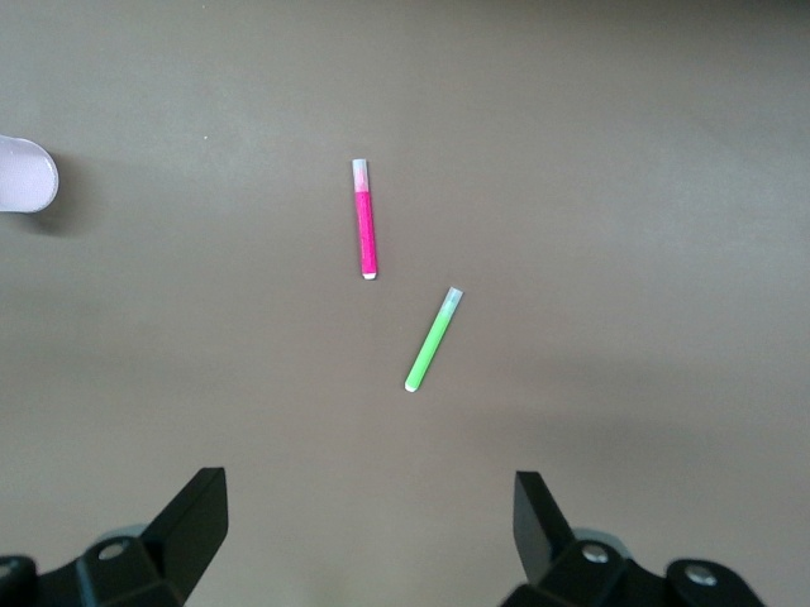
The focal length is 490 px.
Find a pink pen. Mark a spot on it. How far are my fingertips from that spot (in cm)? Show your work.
Where the fingertips would meet: at (375, 483), depth ~ 16.4 cm
Pink pen: at (358, 165), depth ~ 53.7 cm
Forward = object depth - fingertip depth = 53.7 - 16.4 = 37.3 cm
Right of the fingertips ~ -4.3 cm
Down from the fingertips ~ -21.4 cm
Straight-line distance = sqrt(forward**2 + right**2 + down**2) = sqrt(37.3**2 + (-4.3)**2 + (-21.4)**2) = 43.2 cm
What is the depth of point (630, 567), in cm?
10.3
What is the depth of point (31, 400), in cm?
59.1
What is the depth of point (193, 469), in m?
0.603
